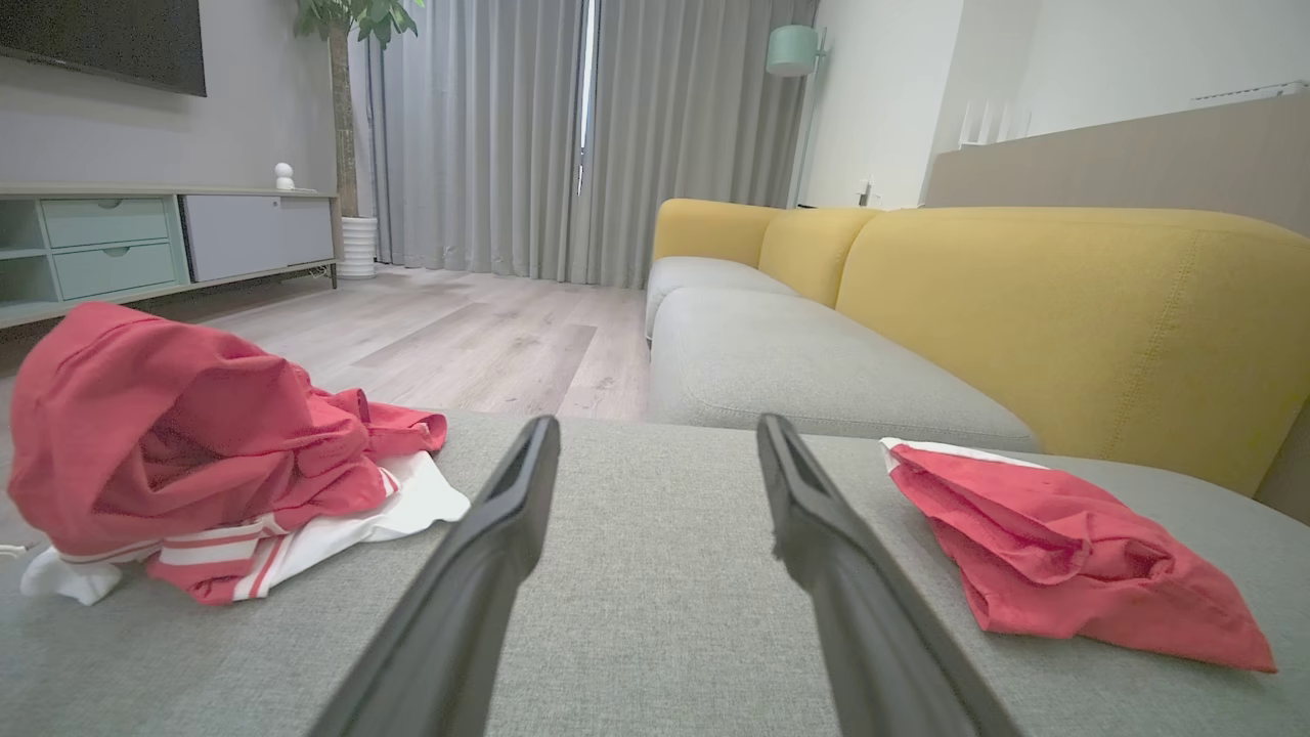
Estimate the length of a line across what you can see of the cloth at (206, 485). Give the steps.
Real size ≈ 12.6 cm
Endpoints: (176, 584), (250, 343)
Apparent size = sqrt((250 - 176)^2 + (584 - 343)^2) = 252 px
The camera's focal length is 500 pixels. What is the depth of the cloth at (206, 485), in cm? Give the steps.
Depth = focal length * real size / apparent size = 500 * 12.6 / 252 = 25.0 cm
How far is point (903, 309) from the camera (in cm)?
126.9
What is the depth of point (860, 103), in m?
2.420
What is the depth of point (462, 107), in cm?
335.9
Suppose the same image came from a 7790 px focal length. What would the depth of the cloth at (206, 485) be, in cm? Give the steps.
Depth = focal length * real size / apparent size = 7790 * 12.6 / 252 = 389.5 cm
